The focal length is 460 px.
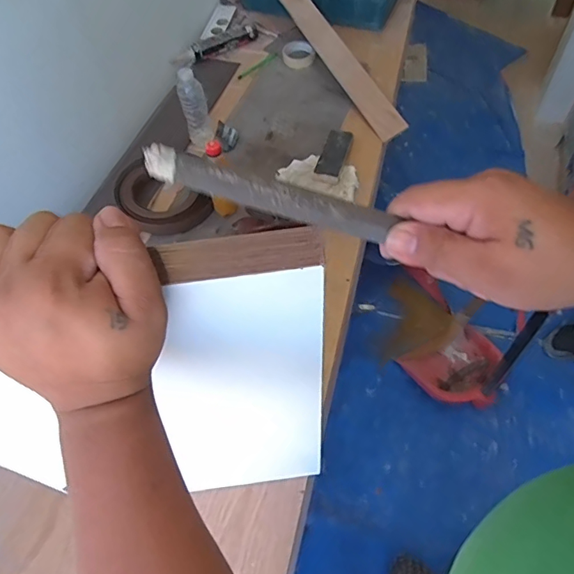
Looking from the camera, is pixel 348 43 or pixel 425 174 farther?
pixel 425 174

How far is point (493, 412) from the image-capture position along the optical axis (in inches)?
54.32

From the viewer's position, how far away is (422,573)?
3.702 ft

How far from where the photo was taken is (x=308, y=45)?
132.1cm

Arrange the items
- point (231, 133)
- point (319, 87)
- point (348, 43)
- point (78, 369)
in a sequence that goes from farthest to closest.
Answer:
point (348, 43) → point (319, 87) → point (231, 133) → point (78, 369)

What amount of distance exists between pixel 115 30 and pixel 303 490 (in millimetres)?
1243

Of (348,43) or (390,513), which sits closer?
(390,513)

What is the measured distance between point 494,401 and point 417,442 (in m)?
0.308

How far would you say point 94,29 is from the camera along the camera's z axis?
4.003 feet

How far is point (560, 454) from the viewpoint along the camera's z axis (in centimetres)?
130.3

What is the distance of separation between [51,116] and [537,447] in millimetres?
1592

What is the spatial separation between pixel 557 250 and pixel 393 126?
0.943 meters

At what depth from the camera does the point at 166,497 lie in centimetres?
24.2

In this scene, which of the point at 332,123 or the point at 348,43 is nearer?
the point at 332,123

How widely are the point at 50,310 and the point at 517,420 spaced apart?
4.733 feet

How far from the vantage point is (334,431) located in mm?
1279

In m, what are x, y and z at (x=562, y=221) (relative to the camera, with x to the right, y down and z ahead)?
(0.139, -0.033, 0.233)

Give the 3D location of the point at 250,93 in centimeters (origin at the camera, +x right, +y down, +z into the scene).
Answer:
(-10.0, -52.5, 125.9)

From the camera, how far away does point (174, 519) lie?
23.8cm

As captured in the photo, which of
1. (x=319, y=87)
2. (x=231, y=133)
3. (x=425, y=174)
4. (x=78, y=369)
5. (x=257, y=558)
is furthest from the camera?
(x=425, y=174)

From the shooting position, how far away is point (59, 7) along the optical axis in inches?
45.65

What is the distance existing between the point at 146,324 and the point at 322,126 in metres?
1.008

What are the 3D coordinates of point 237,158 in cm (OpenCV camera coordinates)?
(-12.2, -31.6, 114.3)
